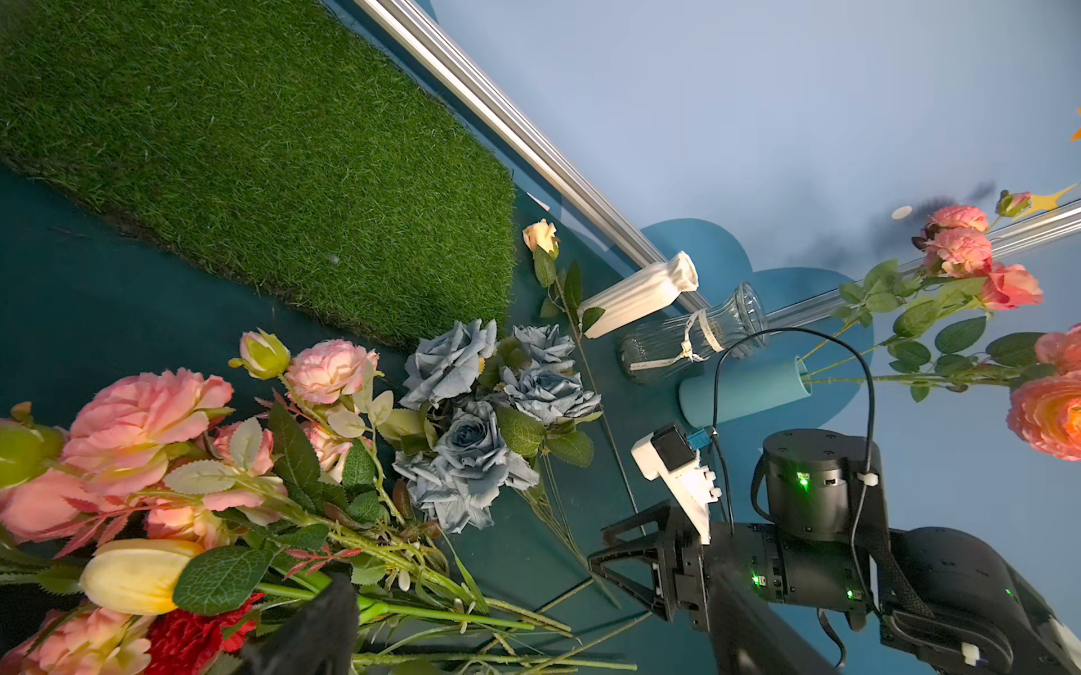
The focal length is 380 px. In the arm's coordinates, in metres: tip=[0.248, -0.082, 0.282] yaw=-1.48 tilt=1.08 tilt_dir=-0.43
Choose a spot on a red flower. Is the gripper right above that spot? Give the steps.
Red flower: at (186, 636)
Spot straight below the gripper: (306, 557)
Error right in the picture ≈ -0.049 m
Error up in the picture ≈ -0.034 m
Picture right, in the arm's axes = (cos(yaw), sin(yaw)) = (cos(-1.48), sin(-1.48)) = (0.091, -0.996)
Picture up, in the arm's axes = (-sin(yaw), cos(yaw)) = (0.996, 0.091)
Move = error right × picture right + error up × picture up = -0.049 × (0.091, -0.996) + (-0.034) × (0.996, 0.091) = (-0.038, 0.046) m
New position = tip + move = (0.248, -0.082) + (-0.038, 0.046) = (0.210, -0.036) m
Distance to move = √((-0.038)² + 0.046²) = 0.060 m
Lined up (within 0.02 m)? 0.060 ≥ 0.02, so no
